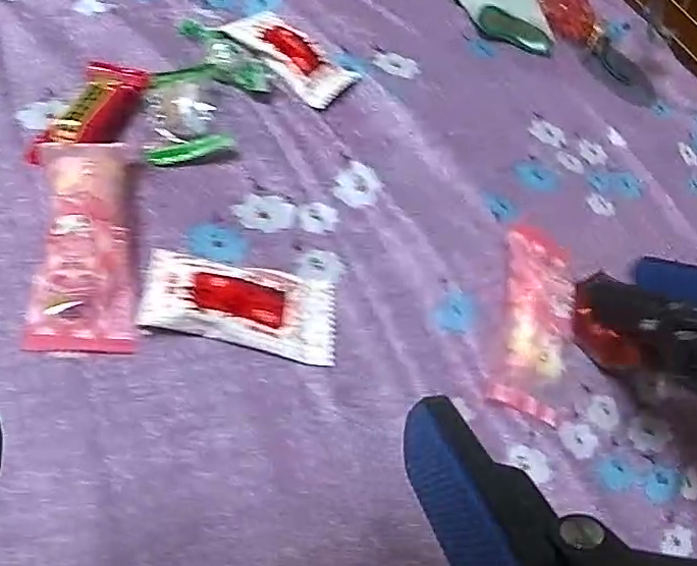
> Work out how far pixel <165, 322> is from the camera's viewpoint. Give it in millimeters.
216mm
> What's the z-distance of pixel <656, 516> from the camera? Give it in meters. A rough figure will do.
0.24m
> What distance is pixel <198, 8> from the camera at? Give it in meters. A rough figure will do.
0.33m
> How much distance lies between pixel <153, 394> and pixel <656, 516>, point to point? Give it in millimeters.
221mm
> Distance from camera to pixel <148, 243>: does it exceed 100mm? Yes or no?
yes
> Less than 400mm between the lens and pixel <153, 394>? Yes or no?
yes
